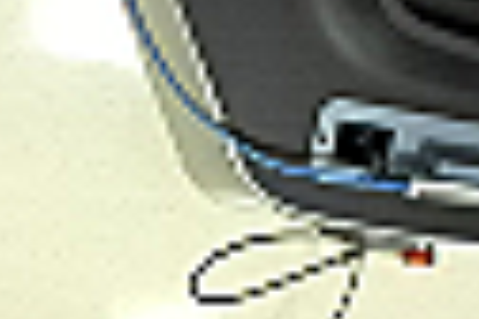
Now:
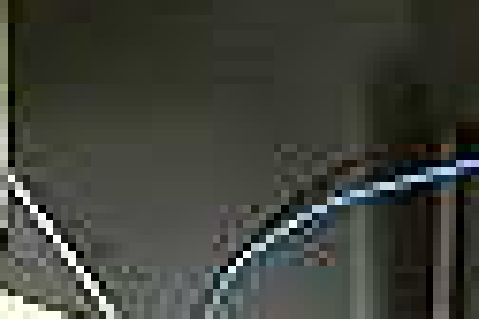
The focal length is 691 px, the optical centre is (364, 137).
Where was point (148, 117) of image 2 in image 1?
out of view
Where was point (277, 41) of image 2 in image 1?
out of view
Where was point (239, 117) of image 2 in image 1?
out of view
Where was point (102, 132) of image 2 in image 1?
out of view
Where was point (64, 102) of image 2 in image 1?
out of view
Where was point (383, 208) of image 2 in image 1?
out of view
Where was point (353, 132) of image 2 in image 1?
out of view
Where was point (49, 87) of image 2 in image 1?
out of view
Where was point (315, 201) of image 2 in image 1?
out of view
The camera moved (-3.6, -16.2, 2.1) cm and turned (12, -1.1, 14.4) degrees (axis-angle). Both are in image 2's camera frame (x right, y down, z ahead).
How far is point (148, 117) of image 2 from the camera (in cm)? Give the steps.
Same point in image 1: out of view, so can't triangulate
Estimated depth ≈ 36.7 cm
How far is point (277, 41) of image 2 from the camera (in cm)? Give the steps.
Same point in image 1: out of view, so can't triangulate
Estimated depth ≈ 39.2 cm
